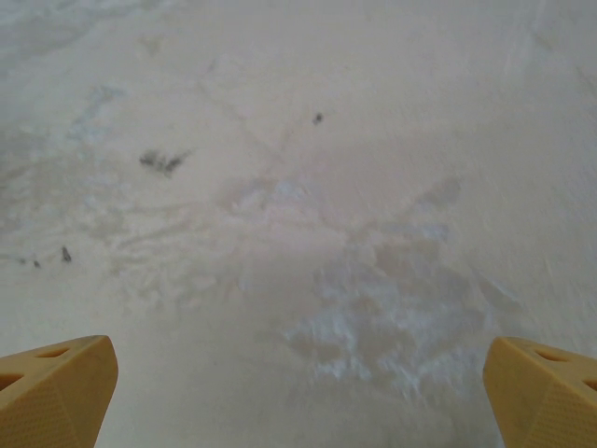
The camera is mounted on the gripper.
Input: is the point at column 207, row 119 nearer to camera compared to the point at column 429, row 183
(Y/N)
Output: N
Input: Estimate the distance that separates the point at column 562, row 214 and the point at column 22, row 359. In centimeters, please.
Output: around 20.8 cm
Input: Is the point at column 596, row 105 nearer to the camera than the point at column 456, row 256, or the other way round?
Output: the point at column 456, row 256
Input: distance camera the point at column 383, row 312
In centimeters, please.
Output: around 15.8 cm
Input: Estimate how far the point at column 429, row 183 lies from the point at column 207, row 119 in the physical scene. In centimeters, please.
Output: around 14.4 cm
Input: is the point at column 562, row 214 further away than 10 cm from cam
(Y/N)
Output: Y
